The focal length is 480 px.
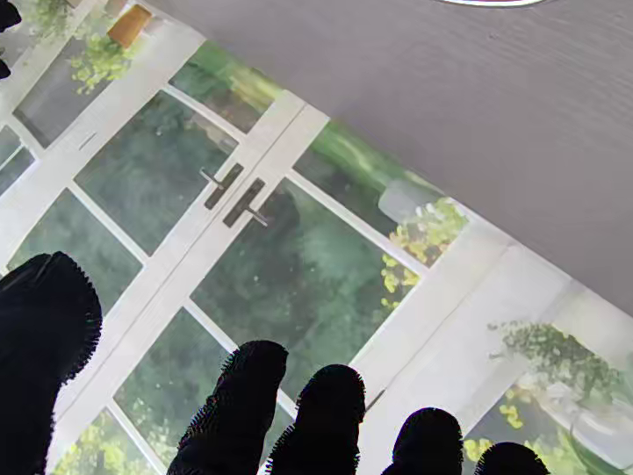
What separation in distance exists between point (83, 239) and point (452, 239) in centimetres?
51.1

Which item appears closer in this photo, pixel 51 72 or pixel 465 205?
pixel 465 205

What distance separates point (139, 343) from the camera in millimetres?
609

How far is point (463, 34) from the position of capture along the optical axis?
0.991 ft

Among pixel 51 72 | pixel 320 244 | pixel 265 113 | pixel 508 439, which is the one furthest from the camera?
pixel 51 72

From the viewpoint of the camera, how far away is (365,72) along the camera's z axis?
0.439 m

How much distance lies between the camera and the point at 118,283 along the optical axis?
25.28 inches

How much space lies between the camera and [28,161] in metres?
0.768

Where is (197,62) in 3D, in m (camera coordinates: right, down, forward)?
(-0.180, -0.262, 0.722)

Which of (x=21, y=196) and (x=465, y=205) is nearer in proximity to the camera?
(x=465, y=205)

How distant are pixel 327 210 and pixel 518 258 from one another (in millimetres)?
211

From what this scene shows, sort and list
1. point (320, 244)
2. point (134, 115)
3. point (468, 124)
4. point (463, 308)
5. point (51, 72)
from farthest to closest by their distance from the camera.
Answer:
point (51, 72) → point (134, 115) → point (320, 244) → point (463, 308) → point (468, 124)

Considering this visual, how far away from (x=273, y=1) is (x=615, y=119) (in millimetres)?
306

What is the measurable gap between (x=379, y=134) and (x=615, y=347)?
30.4 cm

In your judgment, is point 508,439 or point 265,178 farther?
point 265,178

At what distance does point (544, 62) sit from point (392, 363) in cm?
33.2

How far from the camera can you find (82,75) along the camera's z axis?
0.799 metres

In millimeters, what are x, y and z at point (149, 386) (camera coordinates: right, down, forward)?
(-214, 191, 586)

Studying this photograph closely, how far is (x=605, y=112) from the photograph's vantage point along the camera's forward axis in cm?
27.6

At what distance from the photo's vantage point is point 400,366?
0.512 metres

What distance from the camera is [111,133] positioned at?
729 mm

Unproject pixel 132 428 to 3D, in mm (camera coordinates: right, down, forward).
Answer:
(-235, 244, 577)

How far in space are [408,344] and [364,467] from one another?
0.135 metres
